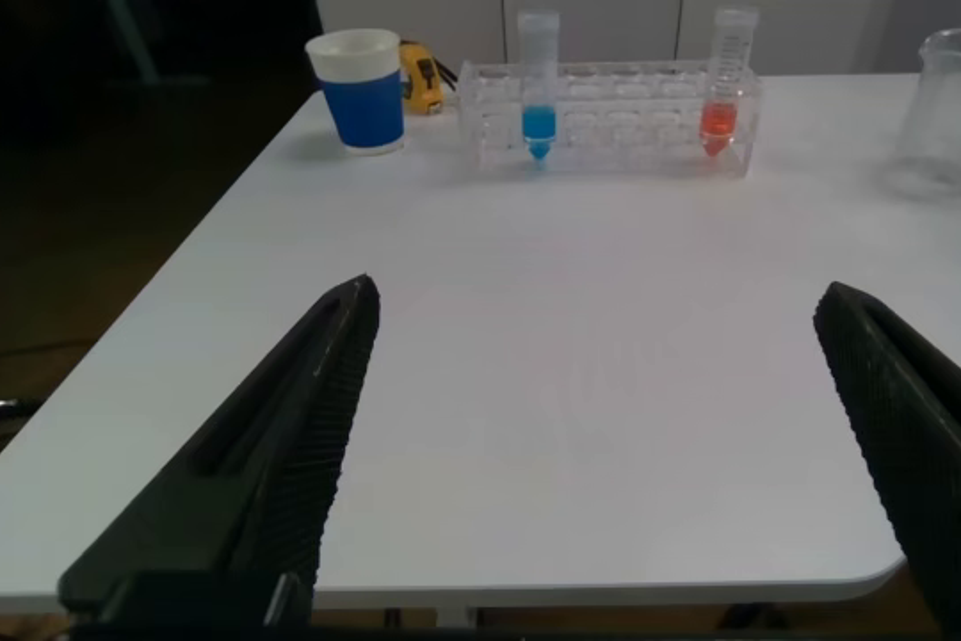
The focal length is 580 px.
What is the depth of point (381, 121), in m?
0.506
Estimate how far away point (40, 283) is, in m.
1.682
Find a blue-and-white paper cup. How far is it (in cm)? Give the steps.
Pixel: (353, 54)
Opposite edges: (324, 93), (399, 90)
Apparent span = sqrt((399 - 324)^2 + (93 - 90)^2) = 75 px
Actual span: about 6.2 cm
Depth = focal length * actual span / apparent span = 580 * 6.2 / 75 = 47.9 cm
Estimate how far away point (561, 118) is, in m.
0.460
